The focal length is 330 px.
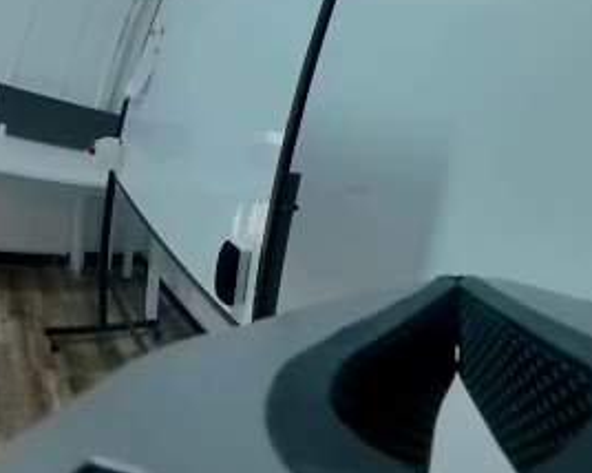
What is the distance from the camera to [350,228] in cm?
116.6

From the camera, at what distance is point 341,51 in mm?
1147

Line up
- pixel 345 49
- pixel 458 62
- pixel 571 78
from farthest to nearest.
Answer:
pixel 345 49
pixel 458 62
pixel 571 78

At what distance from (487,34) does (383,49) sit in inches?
15.17

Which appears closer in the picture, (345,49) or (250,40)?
(250,40)

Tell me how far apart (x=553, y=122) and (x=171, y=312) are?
7.340 ft

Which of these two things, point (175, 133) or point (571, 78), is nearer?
point (571, 78)

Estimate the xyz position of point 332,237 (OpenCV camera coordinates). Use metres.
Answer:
(0.124, 0.005, 1.229)

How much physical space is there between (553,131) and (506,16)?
1.292 feet

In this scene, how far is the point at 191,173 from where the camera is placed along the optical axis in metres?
0.840

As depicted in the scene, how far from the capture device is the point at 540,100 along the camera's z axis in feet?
2.151

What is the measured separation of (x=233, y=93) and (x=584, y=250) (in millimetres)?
904

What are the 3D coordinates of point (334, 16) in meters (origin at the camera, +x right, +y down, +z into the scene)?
(0.094, -0.861, 1.168)

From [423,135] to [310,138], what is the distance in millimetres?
484

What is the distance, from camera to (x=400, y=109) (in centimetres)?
97.9

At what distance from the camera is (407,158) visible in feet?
3.207

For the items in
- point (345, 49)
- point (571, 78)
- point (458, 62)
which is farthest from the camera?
point (345, 49)

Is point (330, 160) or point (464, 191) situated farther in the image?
point (330, 160)

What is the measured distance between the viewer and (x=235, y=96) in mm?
691

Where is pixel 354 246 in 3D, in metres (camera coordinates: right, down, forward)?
(0.190, 0.037, 1.159)

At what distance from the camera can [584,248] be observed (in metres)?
0.637

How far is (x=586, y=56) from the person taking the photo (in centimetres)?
53.8

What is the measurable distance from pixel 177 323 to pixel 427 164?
5.837ft
